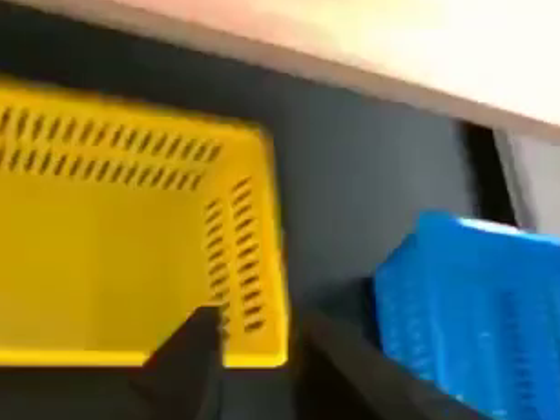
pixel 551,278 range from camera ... 38 centimetres
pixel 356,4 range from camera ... 23 centimetres
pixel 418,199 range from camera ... 40 centimetres
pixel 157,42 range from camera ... 34 centimetres
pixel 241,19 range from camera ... 20 centimetres
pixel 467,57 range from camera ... 25 centimetres
